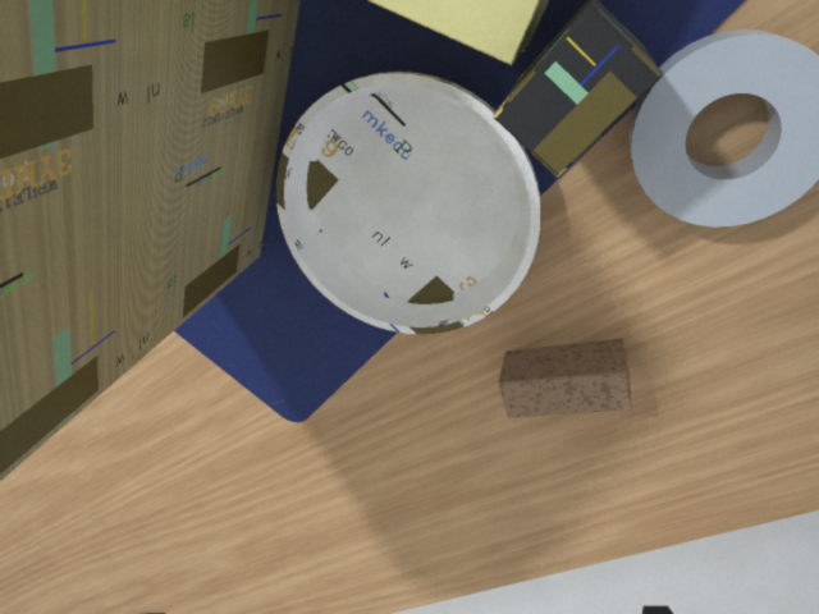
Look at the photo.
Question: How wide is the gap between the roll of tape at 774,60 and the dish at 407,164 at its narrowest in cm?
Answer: Roughly 3.8 cm

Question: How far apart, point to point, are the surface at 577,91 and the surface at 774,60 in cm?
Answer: Roughly 8.8 cm

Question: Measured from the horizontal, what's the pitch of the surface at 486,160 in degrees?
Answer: Roughly 0°

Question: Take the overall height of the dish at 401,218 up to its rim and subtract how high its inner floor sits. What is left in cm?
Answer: Roughly 1.9 cm

